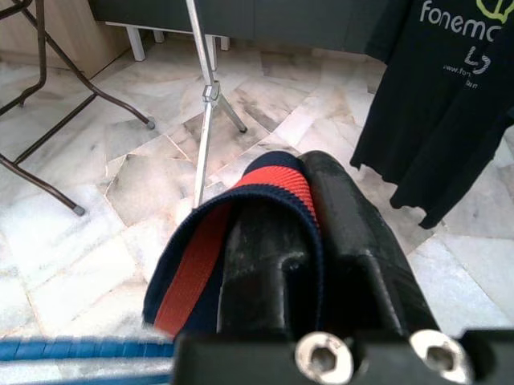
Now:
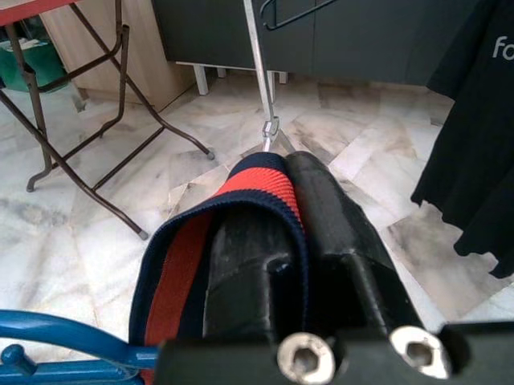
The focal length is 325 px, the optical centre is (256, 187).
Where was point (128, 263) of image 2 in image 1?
[62, 241]
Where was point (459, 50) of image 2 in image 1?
[391, 14]
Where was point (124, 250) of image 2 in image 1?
[58, 228]
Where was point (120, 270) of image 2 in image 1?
[55, 249]
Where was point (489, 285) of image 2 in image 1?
[415, 238]
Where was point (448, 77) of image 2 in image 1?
[382, 41]
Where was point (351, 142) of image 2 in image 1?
[294, 110]
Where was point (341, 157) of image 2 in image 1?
[285, 125]
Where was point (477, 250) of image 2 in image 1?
[409, 204]
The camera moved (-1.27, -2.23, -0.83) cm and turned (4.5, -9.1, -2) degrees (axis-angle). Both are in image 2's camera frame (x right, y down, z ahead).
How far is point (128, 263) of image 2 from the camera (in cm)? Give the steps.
In image 1: (62, 241)
Lens distortion: small
Without the rotation = (62, 241) rotated by (-4.5, 9.1, 2) degrees = (122, 257)
Disparity in x = 122 - 128 = -6 px, too small to triangulate
Estimated depth ≈ 102.1 cm
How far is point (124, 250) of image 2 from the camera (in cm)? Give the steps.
In image 1: (58, 228)
Lens distortion: small
Without the rotation = (58, 228) rotated by (-4.5, 9.1, 2) degrees = (120, 244)
Disparity in y = 244 - 250 = -6 px, too small to triangulate
Estimated depth ≈ 105.9 cm
